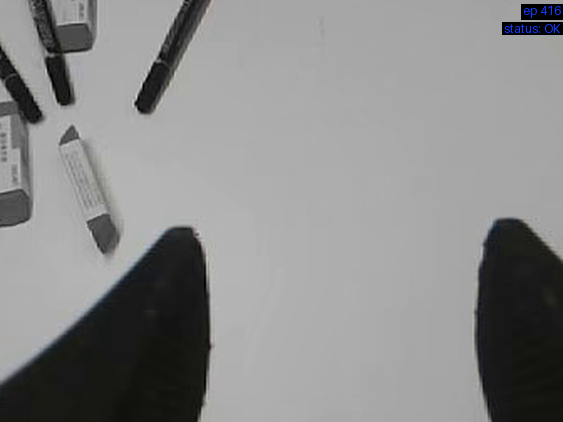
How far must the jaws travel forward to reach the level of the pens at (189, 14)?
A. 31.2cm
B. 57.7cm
A.
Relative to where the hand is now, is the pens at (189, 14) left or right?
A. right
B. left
B.
